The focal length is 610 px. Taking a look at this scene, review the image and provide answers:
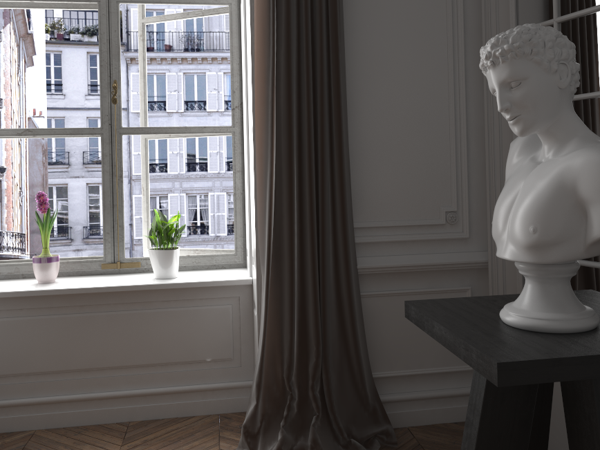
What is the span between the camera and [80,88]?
19.8 feet

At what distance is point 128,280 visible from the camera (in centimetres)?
324

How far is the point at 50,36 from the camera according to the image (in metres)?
5.91

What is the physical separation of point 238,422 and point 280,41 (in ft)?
6.12

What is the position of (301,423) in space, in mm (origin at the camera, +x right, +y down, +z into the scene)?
(9, 857, 2744)

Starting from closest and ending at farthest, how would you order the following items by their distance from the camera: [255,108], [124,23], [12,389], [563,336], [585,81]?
1. [563,336]
2. [585,81]
3. [255,108]
4. [12,389]
5. [124,23]

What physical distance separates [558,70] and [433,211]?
1.29 metres

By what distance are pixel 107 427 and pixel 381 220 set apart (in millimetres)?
1691

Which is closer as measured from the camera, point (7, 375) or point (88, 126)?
point (7, 375)

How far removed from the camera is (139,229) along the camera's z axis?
626cm

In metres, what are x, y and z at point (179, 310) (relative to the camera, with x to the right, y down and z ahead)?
(-0.62, 0.43, 3.20)

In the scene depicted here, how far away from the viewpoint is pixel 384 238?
294 cm

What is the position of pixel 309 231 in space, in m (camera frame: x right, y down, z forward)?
(0.04, 0.03, 2.73)

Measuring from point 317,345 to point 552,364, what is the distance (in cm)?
133

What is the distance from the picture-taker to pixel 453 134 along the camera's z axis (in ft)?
9.68

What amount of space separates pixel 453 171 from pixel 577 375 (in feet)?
5.08

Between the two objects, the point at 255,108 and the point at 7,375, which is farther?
the point at 7,375

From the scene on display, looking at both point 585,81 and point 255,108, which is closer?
point 585,81

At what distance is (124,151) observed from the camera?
20.2ft

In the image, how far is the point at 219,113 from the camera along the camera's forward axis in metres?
6.26

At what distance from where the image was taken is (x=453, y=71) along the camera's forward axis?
2.93 meters

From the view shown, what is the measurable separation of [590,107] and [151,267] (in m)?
2.38

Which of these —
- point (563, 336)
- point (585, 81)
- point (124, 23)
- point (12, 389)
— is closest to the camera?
point (563, 336)
